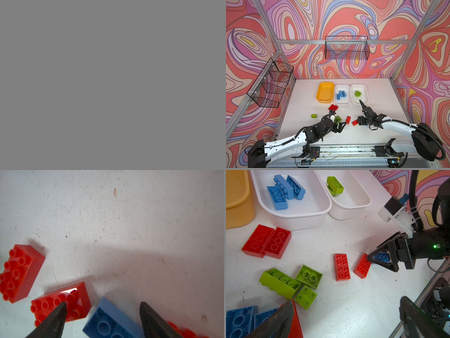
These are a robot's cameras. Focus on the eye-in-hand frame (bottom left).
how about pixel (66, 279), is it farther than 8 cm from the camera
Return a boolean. true
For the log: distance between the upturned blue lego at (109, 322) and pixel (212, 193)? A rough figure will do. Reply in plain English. roughly 15 cm
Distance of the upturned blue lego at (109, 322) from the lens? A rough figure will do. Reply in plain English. 9 cm, roughly.
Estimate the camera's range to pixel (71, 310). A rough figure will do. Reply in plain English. Estimated at 10 cm.
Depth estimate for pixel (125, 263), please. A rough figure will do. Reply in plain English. 11 cm from the camera.
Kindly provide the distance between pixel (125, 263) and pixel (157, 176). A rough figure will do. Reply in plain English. Straight line: 9 cm.
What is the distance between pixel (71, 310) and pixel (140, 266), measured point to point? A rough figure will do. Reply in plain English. Straight line: 9 cm.
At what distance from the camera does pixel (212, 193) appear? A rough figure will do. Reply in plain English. 10 cm.
